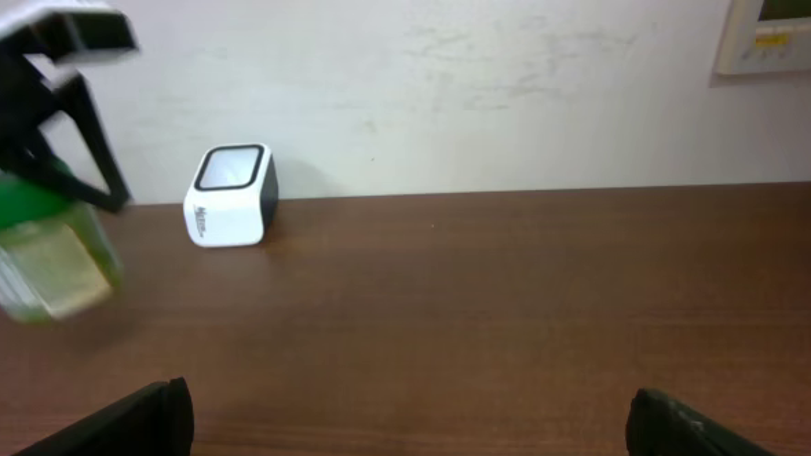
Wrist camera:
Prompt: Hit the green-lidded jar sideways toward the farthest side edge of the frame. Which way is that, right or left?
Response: right

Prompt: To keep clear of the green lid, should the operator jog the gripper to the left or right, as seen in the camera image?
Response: right

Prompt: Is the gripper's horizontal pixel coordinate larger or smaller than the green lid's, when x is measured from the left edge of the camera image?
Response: larger

